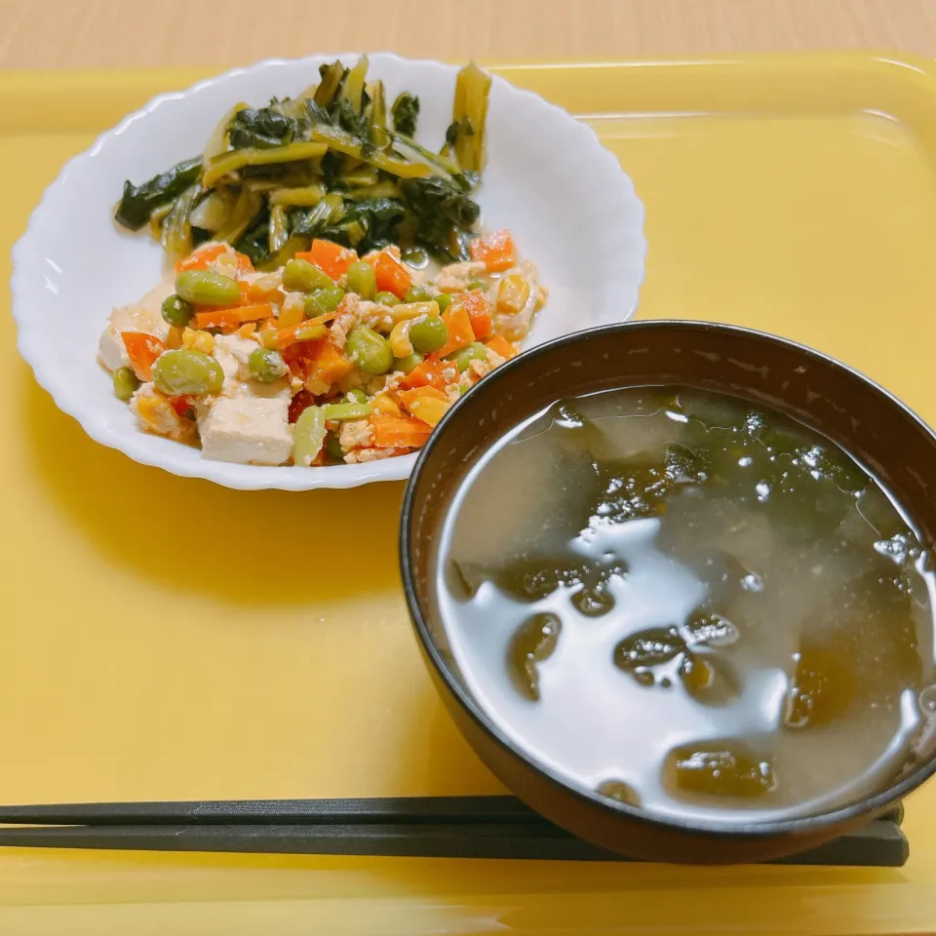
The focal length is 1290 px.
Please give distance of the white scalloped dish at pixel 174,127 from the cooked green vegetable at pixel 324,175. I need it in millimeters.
42 mm
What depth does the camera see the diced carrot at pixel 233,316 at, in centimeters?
31.1 cm
